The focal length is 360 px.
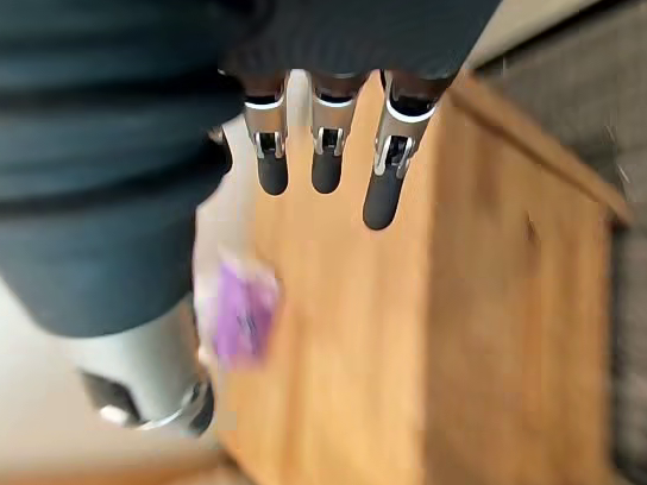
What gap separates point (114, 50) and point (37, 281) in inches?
2.32

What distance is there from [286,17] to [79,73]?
0.03 meters

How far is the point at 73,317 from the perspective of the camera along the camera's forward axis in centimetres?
8.8

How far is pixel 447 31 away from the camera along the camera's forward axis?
0.07 metres

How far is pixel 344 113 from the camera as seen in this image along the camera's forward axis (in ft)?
0.45

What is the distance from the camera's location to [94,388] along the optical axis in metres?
0.11

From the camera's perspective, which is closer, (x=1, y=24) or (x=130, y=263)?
(x=1, y=24)

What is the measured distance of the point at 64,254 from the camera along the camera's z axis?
0.224 feet

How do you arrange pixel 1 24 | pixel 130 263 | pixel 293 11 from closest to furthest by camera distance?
pixel 1 24, pixel 293 11, pixel 130 263

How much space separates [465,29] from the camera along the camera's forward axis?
7.1 cm

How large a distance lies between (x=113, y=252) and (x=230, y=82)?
44mm

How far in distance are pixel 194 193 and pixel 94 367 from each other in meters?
0.08

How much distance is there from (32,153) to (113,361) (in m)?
0.07

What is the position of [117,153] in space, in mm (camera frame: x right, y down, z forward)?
(-30, -13, 52)

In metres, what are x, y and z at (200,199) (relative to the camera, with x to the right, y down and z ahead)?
(-0.027, -0.009, 0.078)

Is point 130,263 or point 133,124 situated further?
point 130,263

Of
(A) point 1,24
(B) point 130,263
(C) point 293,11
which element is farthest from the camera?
(B) point 130,263

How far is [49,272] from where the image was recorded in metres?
0.07

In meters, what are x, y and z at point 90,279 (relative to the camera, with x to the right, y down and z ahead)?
(-0.054, 0.009, 0.079)

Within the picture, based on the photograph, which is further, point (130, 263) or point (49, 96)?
point (130, 263)

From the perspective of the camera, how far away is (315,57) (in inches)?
2.64

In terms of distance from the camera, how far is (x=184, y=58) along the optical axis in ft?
0.17
